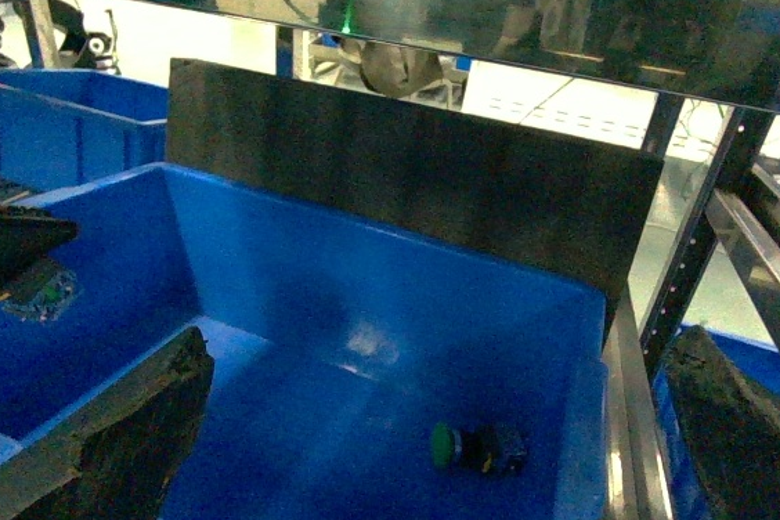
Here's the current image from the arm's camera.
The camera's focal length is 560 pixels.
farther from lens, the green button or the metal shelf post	The metal shelf post
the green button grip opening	37 millimeters
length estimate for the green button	80 millimeters
